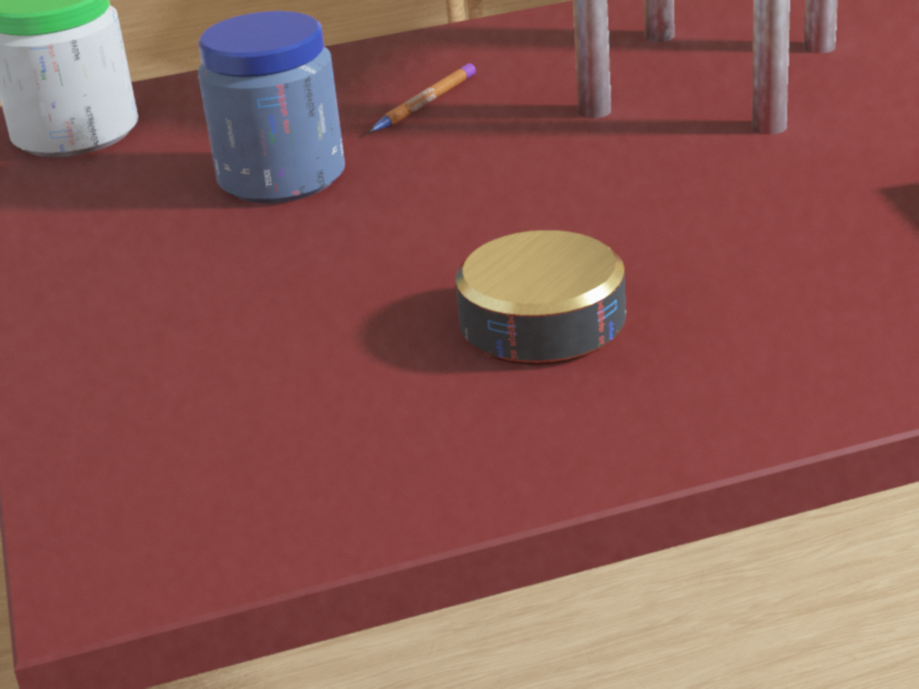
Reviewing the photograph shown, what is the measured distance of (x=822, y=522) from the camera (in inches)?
67.45

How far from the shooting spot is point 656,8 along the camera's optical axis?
1133 mm

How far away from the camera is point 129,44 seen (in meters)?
3.221

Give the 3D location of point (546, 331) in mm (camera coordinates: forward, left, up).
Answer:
(766, -42, 6)

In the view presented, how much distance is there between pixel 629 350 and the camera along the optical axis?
0.785 m

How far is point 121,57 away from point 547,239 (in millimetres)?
381

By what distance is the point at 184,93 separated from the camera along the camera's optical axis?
1.135 m

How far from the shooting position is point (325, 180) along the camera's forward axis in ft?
3.168

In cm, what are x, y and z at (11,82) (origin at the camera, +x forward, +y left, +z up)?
(102.8, 29.1, 17.0)

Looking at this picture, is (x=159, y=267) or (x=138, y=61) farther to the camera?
(x=138, y=61)

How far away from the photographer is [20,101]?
1.032m

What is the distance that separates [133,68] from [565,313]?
2.493 m

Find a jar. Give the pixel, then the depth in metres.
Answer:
[270, 106], 0.927 metres

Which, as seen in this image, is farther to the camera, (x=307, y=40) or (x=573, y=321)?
(x=307, y=40)

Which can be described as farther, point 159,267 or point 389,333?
point 159,267

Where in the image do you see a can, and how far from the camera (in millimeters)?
(541, 297), 767 millimeters

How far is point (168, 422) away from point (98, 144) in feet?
1.143

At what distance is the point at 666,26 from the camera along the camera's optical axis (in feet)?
3.741

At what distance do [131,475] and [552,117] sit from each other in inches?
17.10
